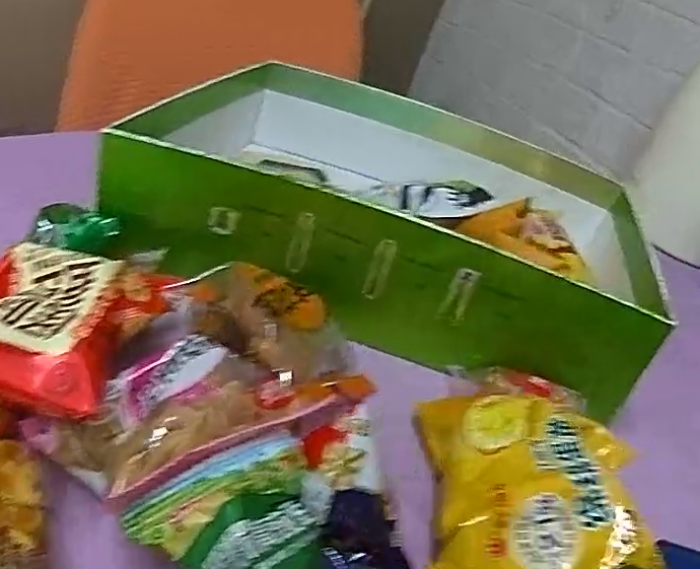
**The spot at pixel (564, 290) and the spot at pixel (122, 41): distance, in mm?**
592 mm

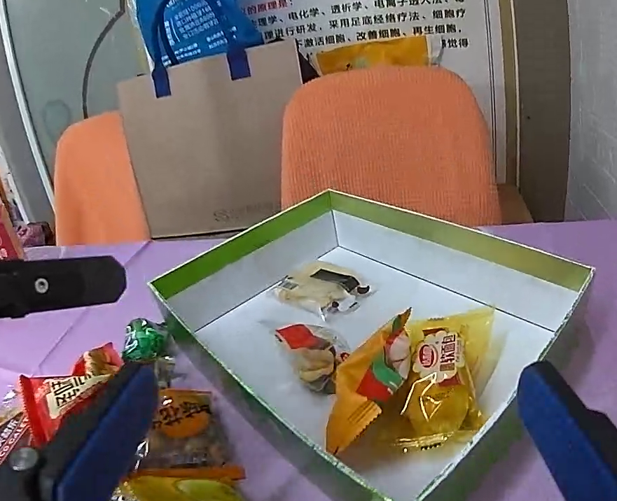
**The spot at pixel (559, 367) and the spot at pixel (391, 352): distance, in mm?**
120 mm

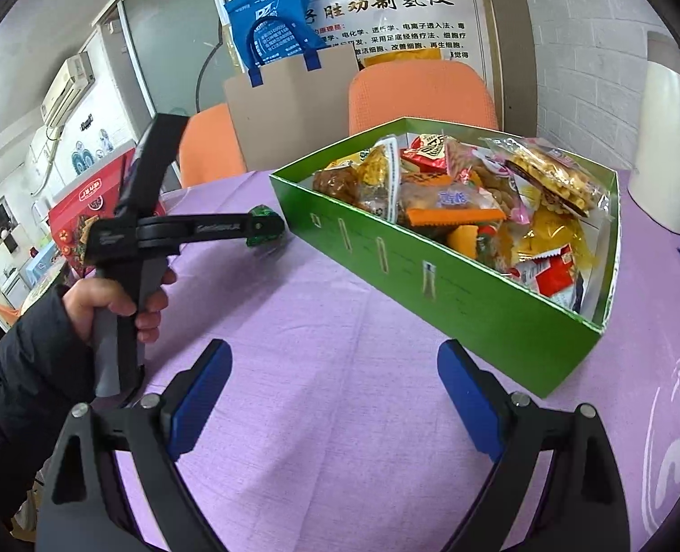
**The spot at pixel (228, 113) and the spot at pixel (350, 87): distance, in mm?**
407 mm

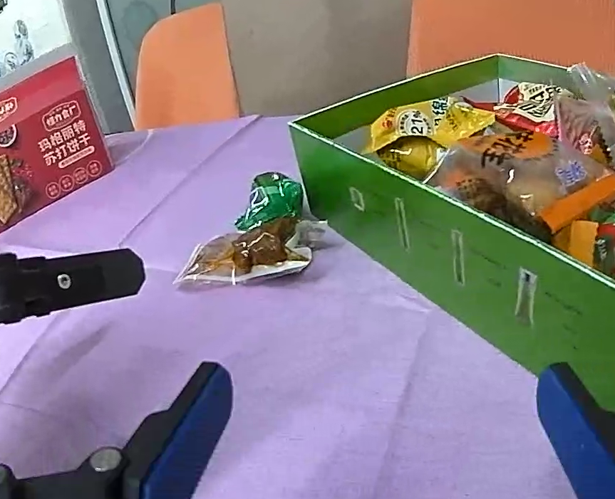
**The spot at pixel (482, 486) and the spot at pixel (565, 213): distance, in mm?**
104 mm

